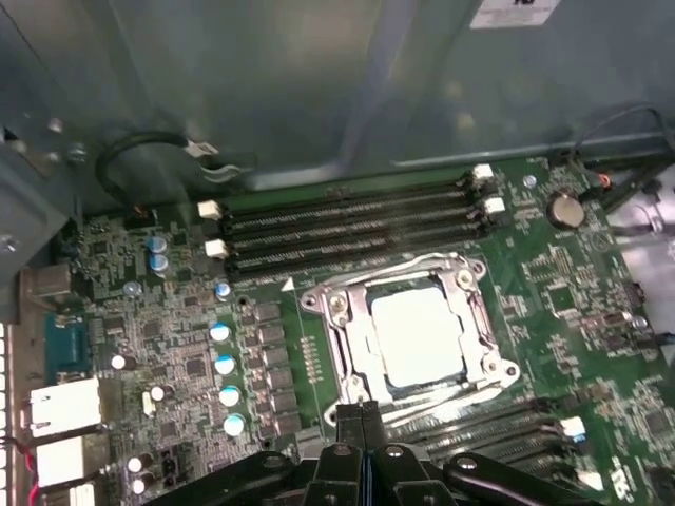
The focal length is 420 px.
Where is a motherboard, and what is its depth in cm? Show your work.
Location: (465, 297)
Edges: (45, 332), (651, 332)
Apparent size = 651 - 45 = 606 px
Actual size ≈ 30.8 cm
Depth = focal length * actual size / apparent size = 420 * 30.8 / 606 = 21.3 cm
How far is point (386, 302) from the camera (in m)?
0.21
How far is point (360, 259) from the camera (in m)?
0.22
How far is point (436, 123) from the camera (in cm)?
20.1
